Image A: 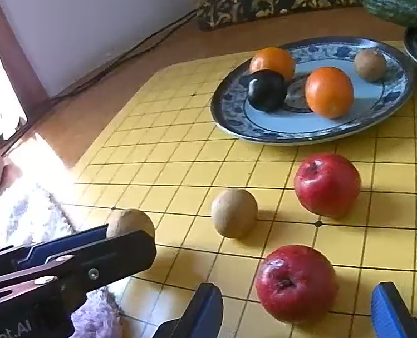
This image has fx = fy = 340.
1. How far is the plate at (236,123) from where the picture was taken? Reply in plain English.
Around 234 mm.
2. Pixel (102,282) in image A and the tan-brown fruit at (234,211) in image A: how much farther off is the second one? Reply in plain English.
Roughly 27 mm.
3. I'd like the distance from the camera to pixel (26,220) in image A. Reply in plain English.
I'd estimate 259 mm.
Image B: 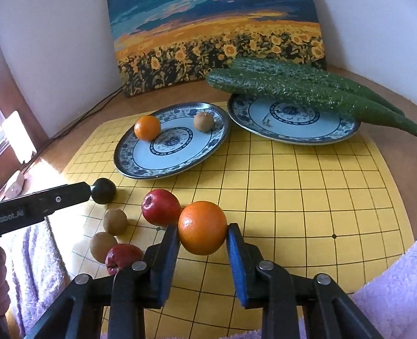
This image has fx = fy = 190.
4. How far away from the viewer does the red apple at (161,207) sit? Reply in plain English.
Somewhere near 137 mm.
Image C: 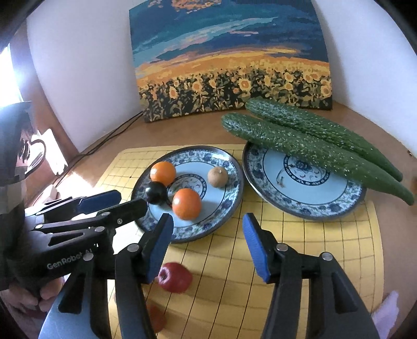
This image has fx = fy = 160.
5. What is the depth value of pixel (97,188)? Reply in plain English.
I'd say 256 mm.
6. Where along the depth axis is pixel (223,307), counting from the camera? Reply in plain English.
Around 104 mm.
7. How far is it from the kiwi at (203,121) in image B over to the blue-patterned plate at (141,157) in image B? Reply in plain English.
They're about 86 mm apart.
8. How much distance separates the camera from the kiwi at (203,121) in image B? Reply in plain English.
The depth is 216 mm.
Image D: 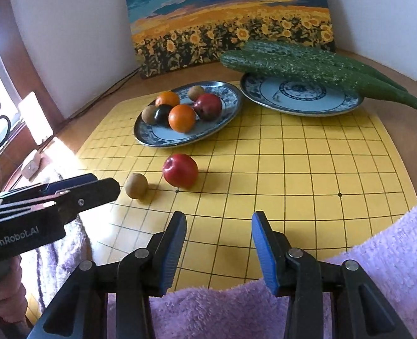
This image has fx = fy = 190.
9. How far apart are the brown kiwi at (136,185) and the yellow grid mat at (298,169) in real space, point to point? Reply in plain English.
Just about 147 mm.
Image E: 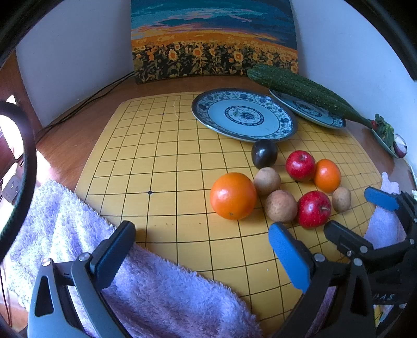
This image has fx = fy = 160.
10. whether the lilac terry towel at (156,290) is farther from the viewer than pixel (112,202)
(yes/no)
no
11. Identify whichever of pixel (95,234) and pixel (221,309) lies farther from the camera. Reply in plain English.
I'd go with pixel (95,234).
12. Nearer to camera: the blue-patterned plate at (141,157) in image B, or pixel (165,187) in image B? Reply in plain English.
Pixel (165,187) in image B, by the look of it.
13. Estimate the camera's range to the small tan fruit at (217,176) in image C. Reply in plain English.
Estimated at 178 mm.
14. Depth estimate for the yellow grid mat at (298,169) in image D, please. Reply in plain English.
Its depth is about 157 mm.
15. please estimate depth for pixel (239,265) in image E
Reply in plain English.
Pixel (239,265) in image E sits about 96 mm away.
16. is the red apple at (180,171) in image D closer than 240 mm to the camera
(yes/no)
yes
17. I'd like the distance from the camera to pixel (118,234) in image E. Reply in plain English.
Around 83 mm.
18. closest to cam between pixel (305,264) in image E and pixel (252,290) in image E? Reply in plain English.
It looks like pixel (305,264) in image E is nearer.
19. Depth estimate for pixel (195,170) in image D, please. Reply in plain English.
Roughly 164 mm from the viewpoint.
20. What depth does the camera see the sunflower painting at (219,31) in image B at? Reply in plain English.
Close to 339 mm.
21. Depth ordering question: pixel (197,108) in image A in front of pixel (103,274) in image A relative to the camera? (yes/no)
no
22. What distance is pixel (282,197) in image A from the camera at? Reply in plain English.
Its depth is about 178 mm.
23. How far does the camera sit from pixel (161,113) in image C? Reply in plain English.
Roughly 382 mm.
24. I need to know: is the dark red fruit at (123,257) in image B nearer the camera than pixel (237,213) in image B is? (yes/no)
yes
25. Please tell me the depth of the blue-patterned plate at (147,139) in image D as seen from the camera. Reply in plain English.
It's about 227 mm away.
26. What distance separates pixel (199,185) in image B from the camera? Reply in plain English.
Looks like 179 mm.
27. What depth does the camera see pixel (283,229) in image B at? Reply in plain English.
I'd estimate 131 mm.
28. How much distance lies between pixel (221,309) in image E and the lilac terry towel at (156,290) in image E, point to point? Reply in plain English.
My estimate is 42 mm.
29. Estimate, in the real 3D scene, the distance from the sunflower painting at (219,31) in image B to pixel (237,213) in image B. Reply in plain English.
Just about 383 mm.
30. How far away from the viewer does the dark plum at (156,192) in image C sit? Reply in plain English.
178 mm or so.
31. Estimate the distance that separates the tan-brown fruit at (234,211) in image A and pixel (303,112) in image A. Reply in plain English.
My estimate is 100 mm.
